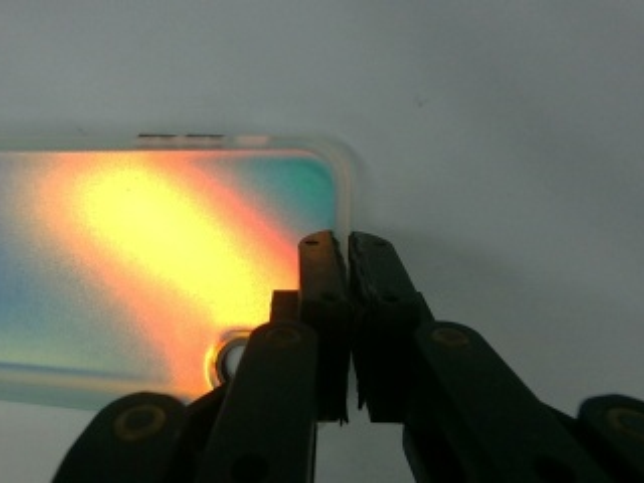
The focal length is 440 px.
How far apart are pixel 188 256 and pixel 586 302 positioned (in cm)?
9.4

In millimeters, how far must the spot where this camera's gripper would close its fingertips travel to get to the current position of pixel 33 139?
92

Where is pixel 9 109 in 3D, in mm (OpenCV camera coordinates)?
(-88, -37, 119)

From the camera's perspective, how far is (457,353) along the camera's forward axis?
6.6 centimetres

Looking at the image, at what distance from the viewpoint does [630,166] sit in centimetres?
10.2

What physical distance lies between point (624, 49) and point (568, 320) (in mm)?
63

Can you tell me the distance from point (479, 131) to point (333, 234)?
45 millimetres

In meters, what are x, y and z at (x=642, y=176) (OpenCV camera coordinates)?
(0.073, -0.015, 0.102)

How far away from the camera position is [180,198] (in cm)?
9.5

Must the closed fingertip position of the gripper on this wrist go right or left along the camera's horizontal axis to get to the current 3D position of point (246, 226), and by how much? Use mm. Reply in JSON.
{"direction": "left", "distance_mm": 21}

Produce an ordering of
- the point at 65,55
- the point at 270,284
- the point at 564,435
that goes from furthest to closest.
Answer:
the point at 65,55 → the point at 270,284 → the point at 564,435

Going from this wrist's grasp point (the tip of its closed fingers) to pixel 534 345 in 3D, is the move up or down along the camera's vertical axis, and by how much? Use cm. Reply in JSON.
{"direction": "down", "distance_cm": 1.9}

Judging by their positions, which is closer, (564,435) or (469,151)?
(564,435)

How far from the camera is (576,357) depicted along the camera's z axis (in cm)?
10.8

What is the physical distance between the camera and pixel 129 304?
0.324 ft

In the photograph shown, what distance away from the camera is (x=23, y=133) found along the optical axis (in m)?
0.119

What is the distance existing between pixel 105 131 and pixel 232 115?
0.036 m

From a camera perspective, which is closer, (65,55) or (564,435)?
(564,435)

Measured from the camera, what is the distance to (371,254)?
0.086 metres

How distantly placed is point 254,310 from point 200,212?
25 mm

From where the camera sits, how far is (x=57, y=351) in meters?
0.103

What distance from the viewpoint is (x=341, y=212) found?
0.093 metres

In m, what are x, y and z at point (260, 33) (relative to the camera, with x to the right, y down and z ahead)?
(-0.016, -0.052, 0.109)

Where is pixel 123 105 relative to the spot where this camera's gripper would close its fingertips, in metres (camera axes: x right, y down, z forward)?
(-0.058, -0.043, 0.002)

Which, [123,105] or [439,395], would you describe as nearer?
[439,395]

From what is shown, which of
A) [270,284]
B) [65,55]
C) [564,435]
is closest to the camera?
[564,435]

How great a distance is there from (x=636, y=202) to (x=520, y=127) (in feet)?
0.103
